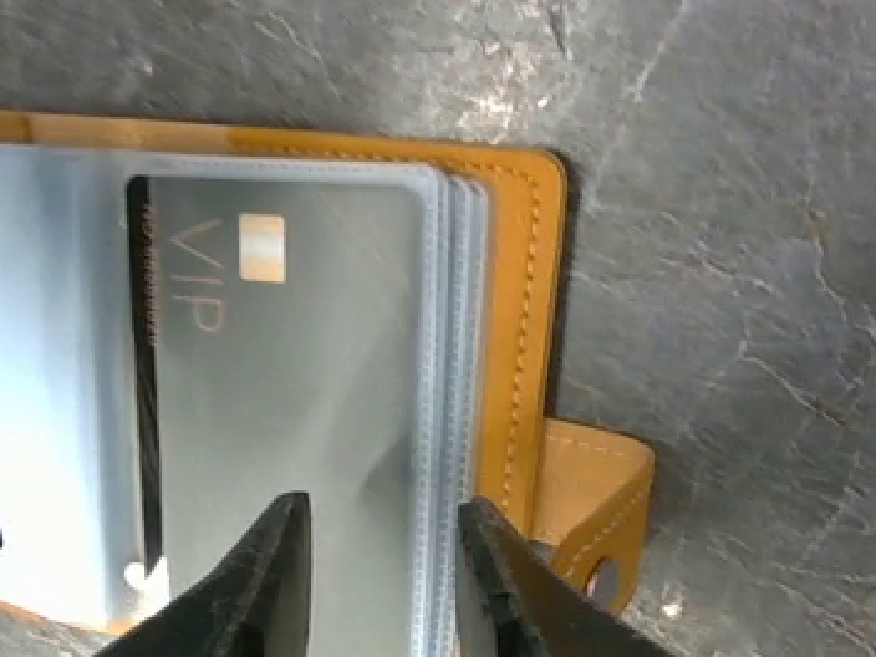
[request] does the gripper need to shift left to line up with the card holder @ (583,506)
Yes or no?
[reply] No
